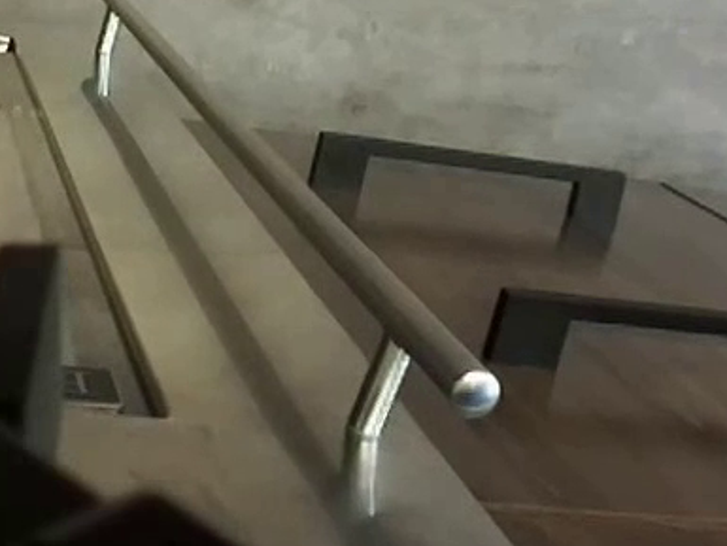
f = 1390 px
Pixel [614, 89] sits 1200 millimetres from the camera.
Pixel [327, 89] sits 1119 millimetres from the camera.
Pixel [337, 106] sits 1125 millimetres from the camera.
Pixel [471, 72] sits 1153 millimetres from the camera.
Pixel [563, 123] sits 1194 millimetres from the camera.
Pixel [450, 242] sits 832 millimetres from the camera.
